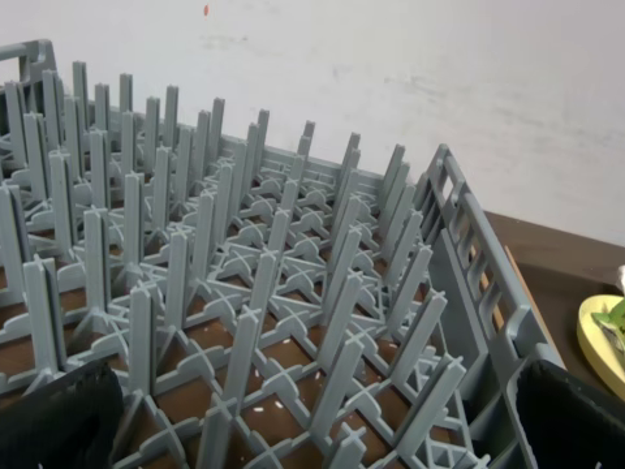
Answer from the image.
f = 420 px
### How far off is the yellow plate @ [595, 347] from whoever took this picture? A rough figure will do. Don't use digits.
Thirty-seven centimetres.

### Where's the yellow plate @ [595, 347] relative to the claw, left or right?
Right.

